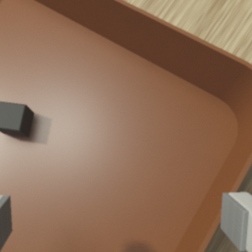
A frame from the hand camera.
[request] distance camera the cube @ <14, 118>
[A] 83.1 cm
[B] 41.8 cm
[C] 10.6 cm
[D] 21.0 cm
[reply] [D]
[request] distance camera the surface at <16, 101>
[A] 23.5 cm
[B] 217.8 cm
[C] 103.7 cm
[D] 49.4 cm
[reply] [A]
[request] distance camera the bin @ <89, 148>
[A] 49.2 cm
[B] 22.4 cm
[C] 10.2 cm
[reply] [B]
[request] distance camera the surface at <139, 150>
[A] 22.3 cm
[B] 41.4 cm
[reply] [A]
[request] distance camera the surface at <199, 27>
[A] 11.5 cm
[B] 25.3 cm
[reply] [B]
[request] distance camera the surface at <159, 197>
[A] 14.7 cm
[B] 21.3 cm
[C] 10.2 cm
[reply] [B]
